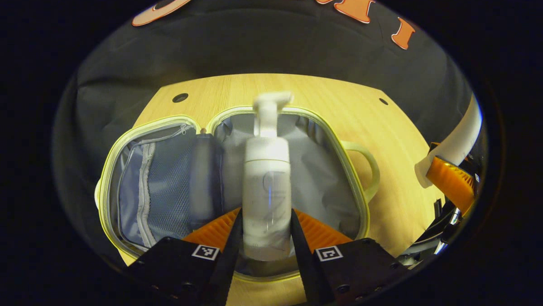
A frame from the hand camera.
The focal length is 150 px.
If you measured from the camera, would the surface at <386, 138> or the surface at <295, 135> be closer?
That would be the surface at <295, 135>.
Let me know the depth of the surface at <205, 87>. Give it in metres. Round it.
The depth is 0.43 m.
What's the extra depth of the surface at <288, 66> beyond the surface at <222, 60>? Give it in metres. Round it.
Approximately 0.08 m.
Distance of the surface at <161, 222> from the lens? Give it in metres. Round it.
0.15 m, roughly.
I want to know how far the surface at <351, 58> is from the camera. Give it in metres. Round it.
Somewhere near 0.41 m.
